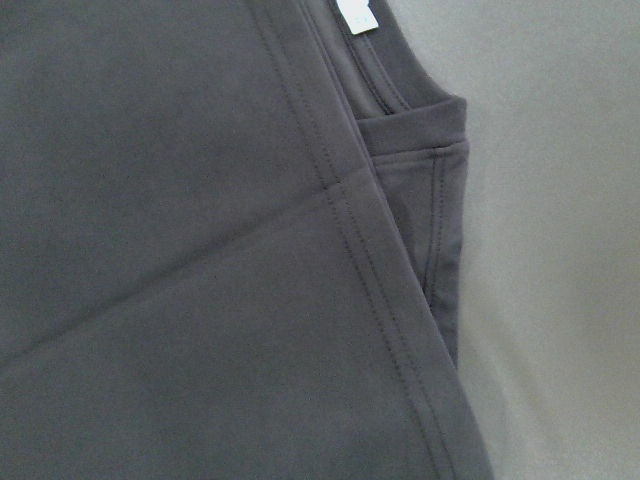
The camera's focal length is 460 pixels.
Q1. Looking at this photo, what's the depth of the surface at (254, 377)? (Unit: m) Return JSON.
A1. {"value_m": 0.190}

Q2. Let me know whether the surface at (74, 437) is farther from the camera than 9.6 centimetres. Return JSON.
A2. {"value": true}

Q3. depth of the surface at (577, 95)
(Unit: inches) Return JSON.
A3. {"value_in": 7.6}

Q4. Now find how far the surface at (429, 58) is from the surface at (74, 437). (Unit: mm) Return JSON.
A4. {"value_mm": 219}

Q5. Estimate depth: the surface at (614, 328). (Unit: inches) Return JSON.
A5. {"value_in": 7.4}

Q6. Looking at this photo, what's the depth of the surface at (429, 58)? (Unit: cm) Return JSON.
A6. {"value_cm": 19.8}

